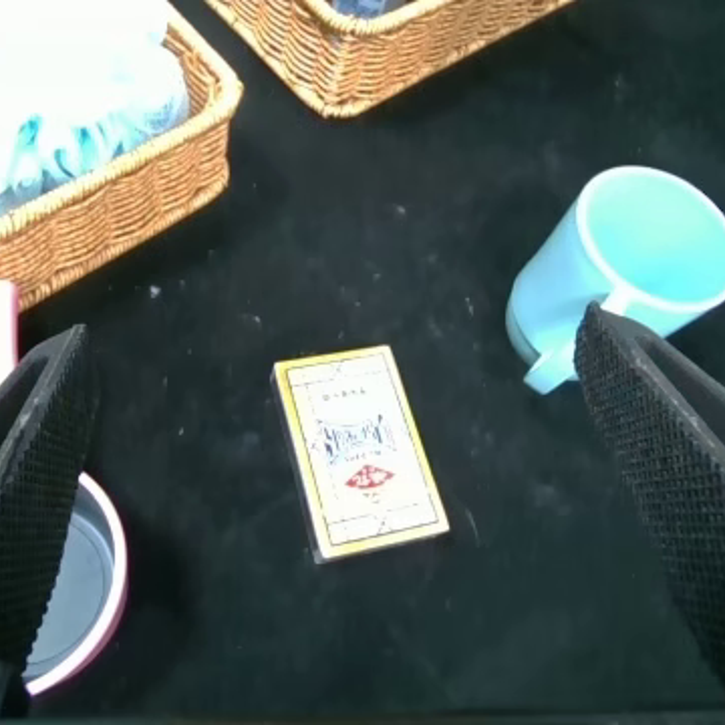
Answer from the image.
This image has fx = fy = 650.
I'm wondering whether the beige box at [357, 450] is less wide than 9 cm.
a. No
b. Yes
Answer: b.
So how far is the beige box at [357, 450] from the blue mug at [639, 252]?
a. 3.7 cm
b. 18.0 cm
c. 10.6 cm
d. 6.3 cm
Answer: b.
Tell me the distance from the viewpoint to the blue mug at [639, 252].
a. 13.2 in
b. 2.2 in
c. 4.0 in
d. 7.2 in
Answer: a.
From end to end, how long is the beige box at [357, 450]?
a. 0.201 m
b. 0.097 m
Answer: b.
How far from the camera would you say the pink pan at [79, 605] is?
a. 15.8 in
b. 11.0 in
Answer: b.
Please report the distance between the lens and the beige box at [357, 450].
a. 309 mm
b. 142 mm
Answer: a.
